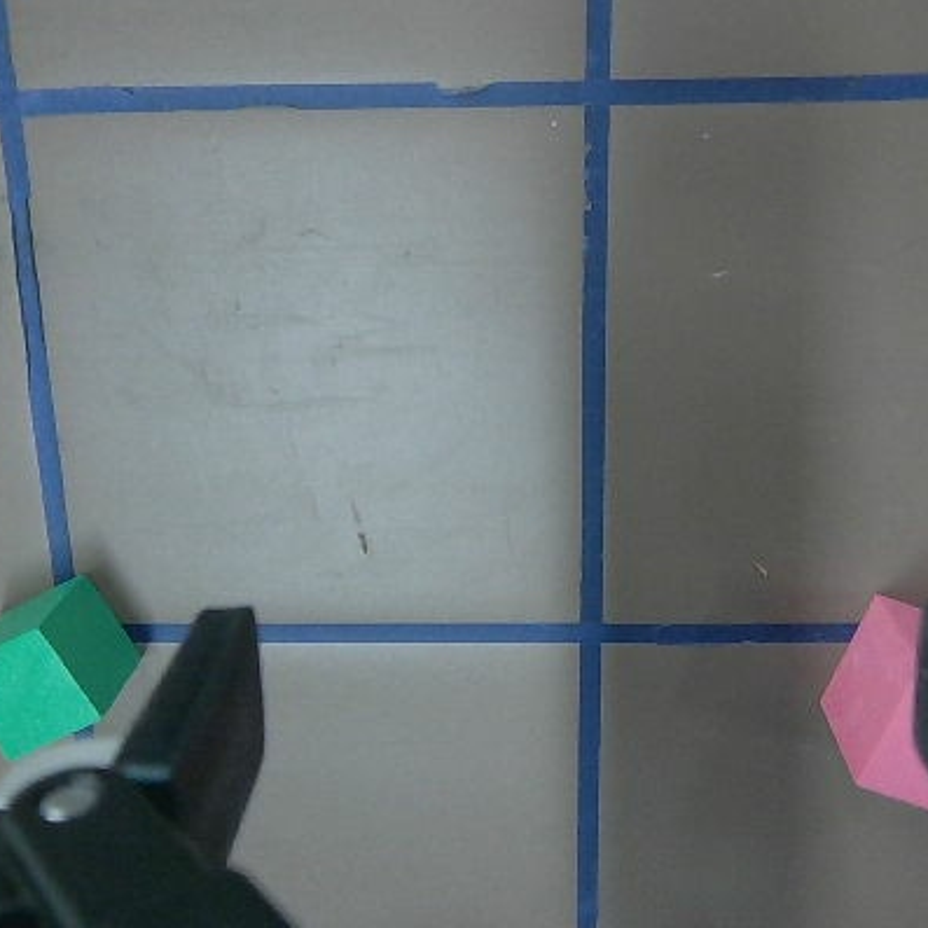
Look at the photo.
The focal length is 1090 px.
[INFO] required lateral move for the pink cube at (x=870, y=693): right
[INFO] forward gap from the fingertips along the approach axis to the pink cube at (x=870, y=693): 10.7 in
